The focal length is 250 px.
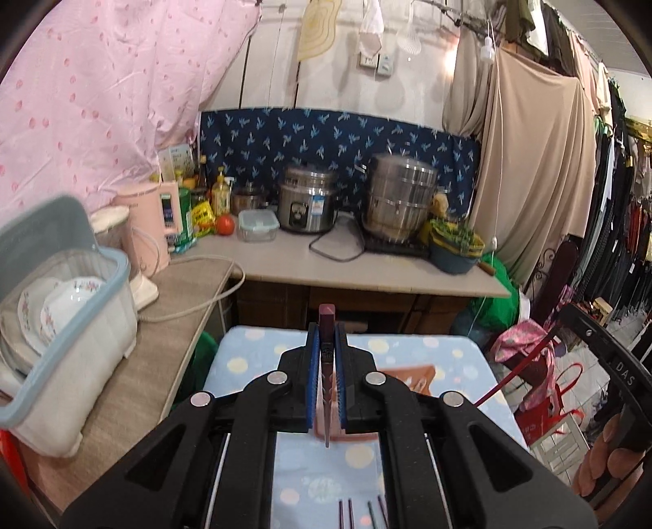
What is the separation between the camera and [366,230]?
3.316 feet

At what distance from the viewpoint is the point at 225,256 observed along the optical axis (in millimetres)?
793

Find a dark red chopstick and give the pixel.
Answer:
[327,366]

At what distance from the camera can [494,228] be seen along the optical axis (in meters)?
1.026

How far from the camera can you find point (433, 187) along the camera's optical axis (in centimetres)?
87.6

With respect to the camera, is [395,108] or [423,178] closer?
[423,178]

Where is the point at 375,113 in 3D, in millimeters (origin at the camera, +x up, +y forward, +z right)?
(783, 1117, 255)

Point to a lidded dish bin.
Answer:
(69, 325)

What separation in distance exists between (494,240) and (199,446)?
1195 millimetres

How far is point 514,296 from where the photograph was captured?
3.368ft

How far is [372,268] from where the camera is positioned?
0.862m

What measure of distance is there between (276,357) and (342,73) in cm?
128.7

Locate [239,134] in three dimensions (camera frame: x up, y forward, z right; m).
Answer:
(0.632, 1.051, -0.423)

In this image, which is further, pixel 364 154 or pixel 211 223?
pixel 364 154

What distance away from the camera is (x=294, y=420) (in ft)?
0.207

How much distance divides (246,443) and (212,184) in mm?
1164

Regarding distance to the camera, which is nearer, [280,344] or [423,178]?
[280,344]

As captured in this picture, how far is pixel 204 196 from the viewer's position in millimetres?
944

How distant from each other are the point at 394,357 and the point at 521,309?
970mm

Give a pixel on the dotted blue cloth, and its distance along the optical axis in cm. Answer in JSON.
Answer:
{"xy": [253, 361], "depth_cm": 50.4}

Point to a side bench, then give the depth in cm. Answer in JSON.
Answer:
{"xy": [162, 366], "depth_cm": 37.0}
